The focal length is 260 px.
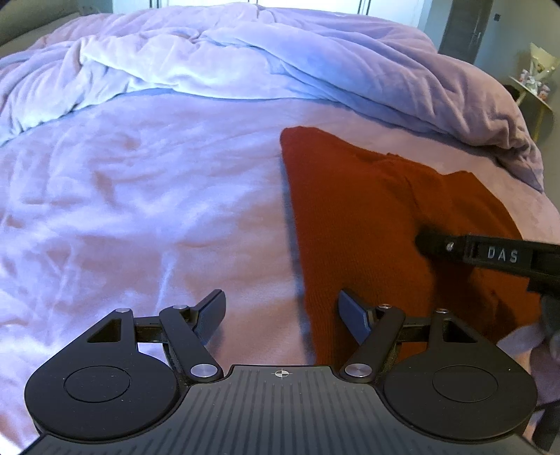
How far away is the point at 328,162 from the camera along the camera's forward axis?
0.789ft

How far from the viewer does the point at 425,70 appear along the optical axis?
1.186 ft

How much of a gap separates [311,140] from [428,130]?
30.1cm

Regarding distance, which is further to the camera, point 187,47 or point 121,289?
point 187,47

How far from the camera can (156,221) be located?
0.797ft

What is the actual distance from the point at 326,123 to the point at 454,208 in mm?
240

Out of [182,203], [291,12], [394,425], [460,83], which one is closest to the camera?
[394,425]

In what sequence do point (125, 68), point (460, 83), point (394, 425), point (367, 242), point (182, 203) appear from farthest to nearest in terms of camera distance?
point (125, 68) → point (460, 83) → point (182, 203) → point (367, 242) → point (394, 425)

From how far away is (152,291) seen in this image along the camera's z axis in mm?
194

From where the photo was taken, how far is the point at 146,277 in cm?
20.2

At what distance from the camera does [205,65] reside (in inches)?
16.25

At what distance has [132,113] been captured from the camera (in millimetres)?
392

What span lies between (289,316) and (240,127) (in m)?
0.29

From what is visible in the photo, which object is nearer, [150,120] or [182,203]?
[182,203]

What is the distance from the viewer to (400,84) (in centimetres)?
37.5

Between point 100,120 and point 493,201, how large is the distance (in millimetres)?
659

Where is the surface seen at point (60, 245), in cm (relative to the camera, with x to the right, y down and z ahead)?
(-23.8, 1.6, 20.7)

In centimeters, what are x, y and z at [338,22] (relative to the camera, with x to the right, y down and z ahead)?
(21.1, -76.6, 72.0)

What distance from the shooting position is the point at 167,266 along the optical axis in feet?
0.69

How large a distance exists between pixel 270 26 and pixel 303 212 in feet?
1.42

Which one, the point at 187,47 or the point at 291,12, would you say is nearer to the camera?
the point at 187,47

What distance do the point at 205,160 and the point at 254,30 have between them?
321mm

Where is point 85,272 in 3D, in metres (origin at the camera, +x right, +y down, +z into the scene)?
(-0.184, 0.039, 0.195)
